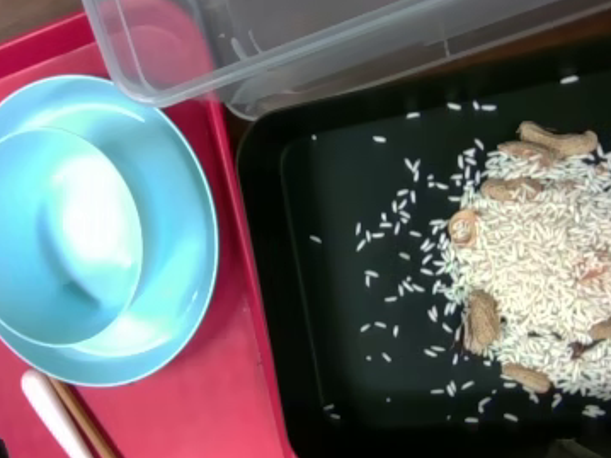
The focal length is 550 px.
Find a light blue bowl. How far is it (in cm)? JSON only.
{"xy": [48, 211], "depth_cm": 34.8}
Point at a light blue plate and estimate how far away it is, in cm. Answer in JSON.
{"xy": [79, 104], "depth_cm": 32.2}
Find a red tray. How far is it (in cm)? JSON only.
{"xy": [191, 423], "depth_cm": 34.6}
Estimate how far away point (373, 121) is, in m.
0.28
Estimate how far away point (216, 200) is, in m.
0.32
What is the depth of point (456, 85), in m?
0.26
